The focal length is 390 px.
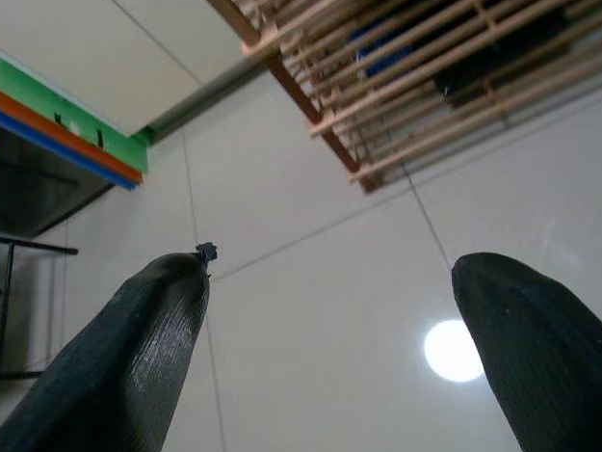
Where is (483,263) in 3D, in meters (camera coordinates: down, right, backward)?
(0.009, 0.042, -0.090)

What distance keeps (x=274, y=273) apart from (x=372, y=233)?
9.04 inches

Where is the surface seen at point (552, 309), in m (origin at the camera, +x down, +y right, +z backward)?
(0.015, 0.044, -0.067)

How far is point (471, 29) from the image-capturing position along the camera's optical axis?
0.512 metres

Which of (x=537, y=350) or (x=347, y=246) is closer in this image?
(x=537, y=350)

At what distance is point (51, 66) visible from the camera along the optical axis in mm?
902

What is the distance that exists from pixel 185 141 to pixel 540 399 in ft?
3.872

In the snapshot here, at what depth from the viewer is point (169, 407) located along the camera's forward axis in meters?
0.076

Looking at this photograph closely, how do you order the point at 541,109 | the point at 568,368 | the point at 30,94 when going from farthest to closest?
the point at 30,94 > the point at 541,109 > the point at 568,368

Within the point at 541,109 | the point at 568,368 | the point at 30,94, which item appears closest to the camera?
the point at 568,368

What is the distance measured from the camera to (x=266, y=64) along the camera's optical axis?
475 mm

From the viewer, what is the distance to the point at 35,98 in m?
0.935

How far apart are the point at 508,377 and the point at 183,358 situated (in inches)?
2.64

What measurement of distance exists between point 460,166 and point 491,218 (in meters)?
0.117

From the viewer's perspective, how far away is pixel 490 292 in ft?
0.271

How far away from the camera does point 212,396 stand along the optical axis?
0.842 meters

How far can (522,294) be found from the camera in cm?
7.2

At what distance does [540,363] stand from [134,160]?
4.057ft

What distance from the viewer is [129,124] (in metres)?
1.100

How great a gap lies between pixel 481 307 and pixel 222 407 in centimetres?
84.9

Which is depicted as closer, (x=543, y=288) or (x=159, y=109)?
(x=543, y=288)

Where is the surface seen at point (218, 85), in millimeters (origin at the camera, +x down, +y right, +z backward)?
(-390, -230, -1083)

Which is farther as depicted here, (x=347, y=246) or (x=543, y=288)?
(x=347, y=246)
